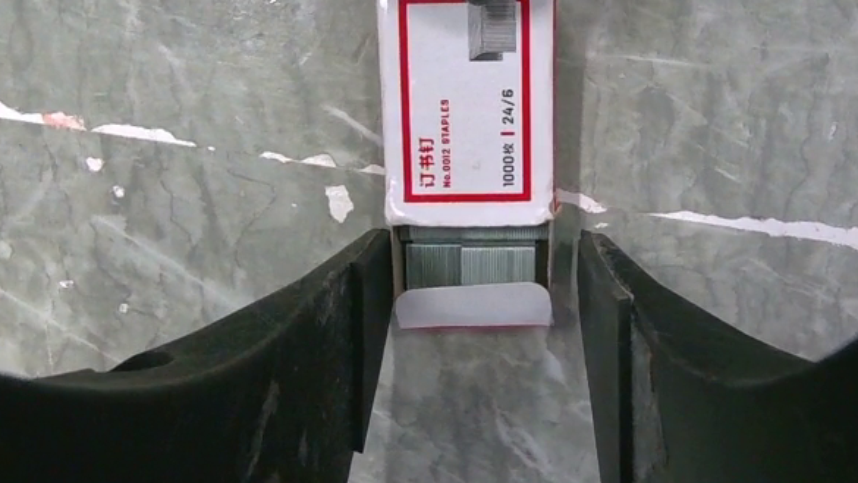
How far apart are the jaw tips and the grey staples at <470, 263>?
approx 0.3 inches
